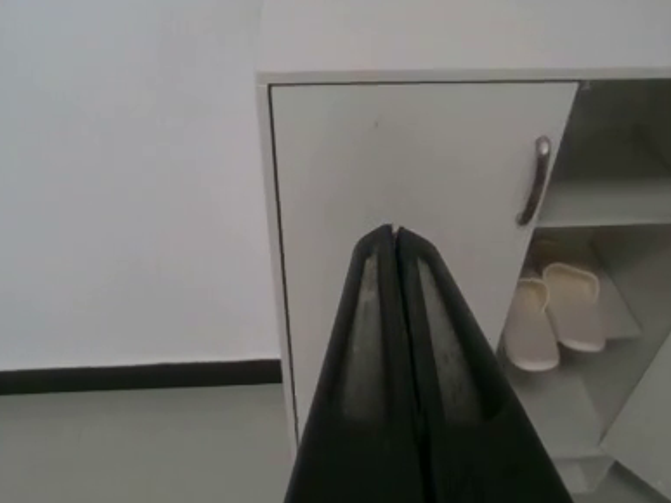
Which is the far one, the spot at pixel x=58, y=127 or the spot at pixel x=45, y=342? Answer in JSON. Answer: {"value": "spot at pixel x=45, y=342"}
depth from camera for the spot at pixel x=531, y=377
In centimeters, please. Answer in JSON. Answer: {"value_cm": 105.6}
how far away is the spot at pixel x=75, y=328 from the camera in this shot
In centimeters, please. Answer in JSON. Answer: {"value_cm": 107.0}
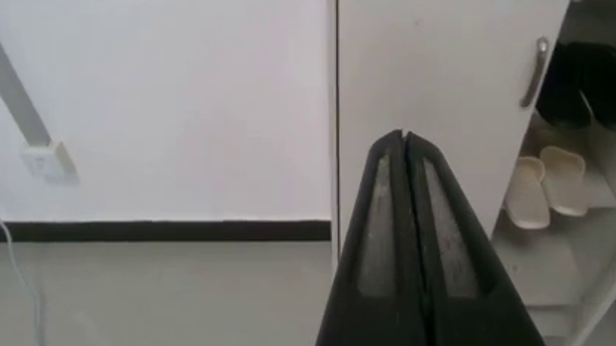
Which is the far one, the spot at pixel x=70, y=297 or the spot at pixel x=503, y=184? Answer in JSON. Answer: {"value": "spot at pixel x=70, y=297"}
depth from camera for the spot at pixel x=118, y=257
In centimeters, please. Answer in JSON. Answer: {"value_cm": 129.2}
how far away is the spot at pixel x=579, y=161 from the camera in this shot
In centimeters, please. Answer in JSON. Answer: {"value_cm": 90.4}
